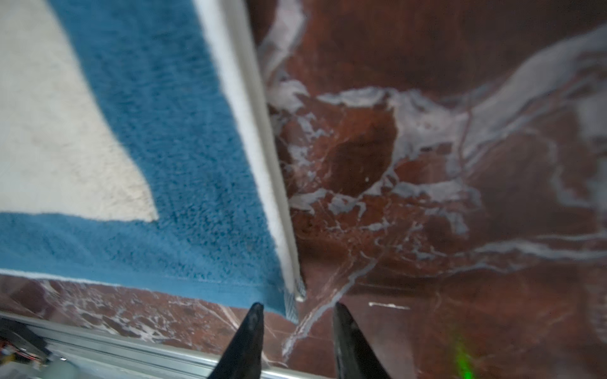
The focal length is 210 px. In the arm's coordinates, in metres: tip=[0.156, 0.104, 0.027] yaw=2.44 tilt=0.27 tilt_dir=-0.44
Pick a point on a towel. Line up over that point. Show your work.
Towel: pixel (144, 196)
Where the gripper would land: (298, 291)
Error right in the picture ≈ -0.067 m
Error up in the picture ≈ 0.043 m
Picture right, in the arm's axes = (cos(yaw), sin(yaw)) = (cos(2.44), sin(2.44)) = (-0.764, 0.645)
Picture up, in the arm's axes = (-sin(yaw), cos(yaw)) = (-0.645, -0.764)
Move = error right · picture right + error up · picture up = -0.067 · (-0.764, 0.645) + 0.043 · (-0.645, -0.764) = (0.023, -0.076) m
Goal = tip + move = (0.156, 0.104) + (0.023, -0.076) = (0.179, 0.028) m
Length of the move = √(0.023² + (-0.076)²) = 0.079 m
Lined up already (within 0.02 m)? 0.079 ≥ 0.02, so no
